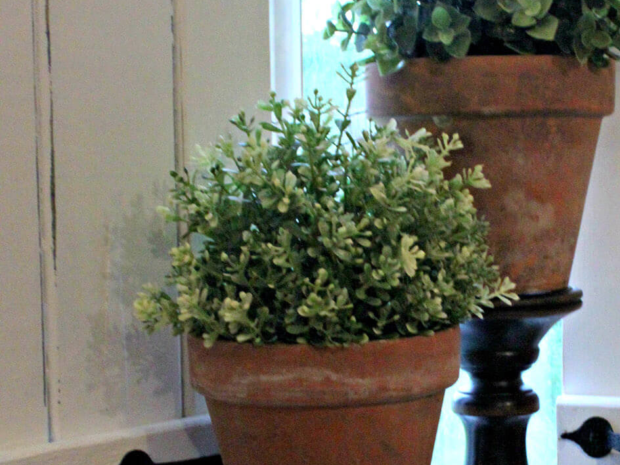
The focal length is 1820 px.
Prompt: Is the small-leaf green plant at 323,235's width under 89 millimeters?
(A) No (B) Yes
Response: (A) No

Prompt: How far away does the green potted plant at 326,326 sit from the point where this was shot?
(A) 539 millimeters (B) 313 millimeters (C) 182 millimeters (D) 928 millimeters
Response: (D) 928 millimeters

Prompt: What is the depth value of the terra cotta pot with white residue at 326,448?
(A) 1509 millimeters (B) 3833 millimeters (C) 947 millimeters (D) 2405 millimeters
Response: (C) 947 millimeters

